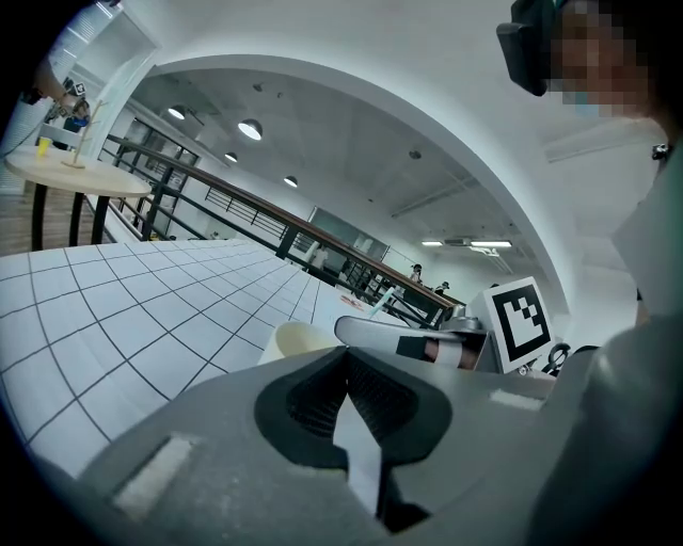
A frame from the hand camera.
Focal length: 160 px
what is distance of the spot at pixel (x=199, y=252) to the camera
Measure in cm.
34.7
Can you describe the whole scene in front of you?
Your gripper is over a white surface marked with a grid of dark lines, with a pale cup just beyond the jaws and another gripper-like device carrying a square marker to the right. A railing runs behind the surface, with a round table at the left and a large room with ceiling lamps beyond. A person with a blurred face is at the upper right.
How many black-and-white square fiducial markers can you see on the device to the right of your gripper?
One marker.
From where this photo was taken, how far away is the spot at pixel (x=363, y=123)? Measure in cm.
257.1
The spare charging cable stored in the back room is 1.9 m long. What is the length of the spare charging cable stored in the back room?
The spare charging cable is 1.9 m long.
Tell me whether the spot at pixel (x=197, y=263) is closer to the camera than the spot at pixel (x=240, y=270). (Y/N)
Y
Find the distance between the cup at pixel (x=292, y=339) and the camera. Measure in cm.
16.3
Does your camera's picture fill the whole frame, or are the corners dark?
The corners are dark.
